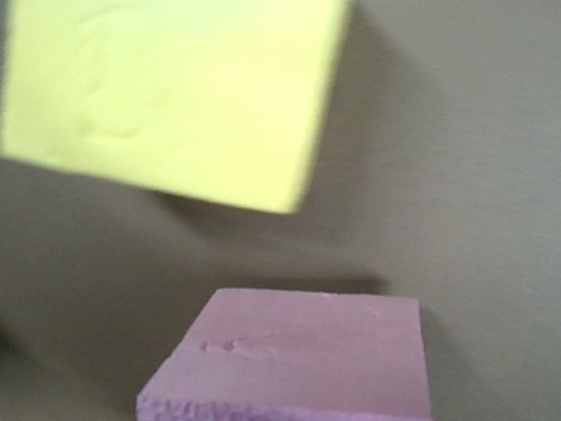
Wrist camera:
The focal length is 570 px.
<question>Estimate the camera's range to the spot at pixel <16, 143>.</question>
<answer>~12.4 centimeters</answer>
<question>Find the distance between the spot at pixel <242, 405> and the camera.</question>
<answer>~11.2 centimeters</answer>
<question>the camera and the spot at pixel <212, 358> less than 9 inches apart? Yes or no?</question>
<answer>Yes</answer>
